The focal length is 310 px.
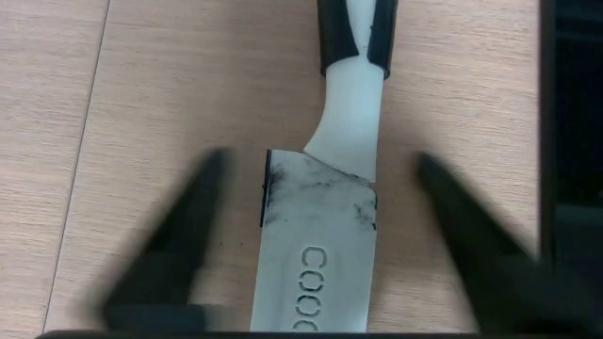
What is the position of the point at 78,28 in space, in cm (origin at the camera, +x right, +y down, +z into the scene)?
(-11.4, -7.3, 15.8)

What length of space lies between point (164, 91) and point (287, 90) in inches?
2.47

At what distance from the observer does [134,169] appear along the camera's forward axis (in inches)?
6.00

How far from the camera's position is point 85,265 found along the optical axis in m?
0.150

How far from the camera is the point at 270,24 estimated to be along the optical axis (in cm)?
16.0

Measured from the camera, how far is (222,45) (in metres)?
0.159

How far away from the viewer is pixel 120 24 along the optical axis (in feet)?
0.521

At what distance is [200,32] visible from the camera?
159mm

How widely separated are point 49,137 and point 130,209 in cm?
5.5

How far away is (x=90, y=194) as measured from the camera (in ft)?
0.496

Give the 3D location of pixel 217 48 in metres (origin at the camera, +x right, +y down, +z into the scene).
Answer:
(-0.042, -0.062, 0.159)

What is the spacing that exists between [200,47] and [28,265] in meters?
0.136

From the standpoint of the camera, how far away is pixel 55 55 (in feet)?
0.514

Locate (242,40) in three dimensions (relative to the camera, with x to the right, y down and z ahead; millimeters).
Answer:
(-29, -66, 159)

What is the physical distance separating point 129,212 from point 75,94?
0.218 feet

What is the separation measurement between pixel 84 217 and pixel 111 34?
9.5cm

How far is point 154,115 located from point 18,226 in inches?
3.33

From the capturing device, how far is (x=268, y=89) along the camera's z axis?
0.157 m
